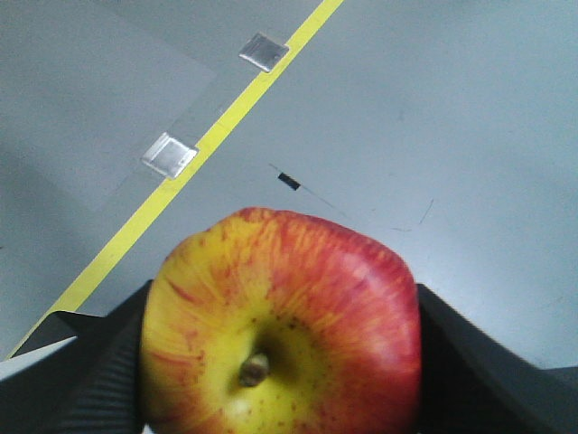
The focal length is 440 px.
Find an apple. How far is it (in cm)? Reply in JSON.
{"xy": [282, 318], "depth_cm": 9.7}
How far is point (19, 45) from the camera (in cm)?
139.1
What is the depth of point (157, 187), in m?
1.197
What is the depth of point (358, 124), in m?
1.288
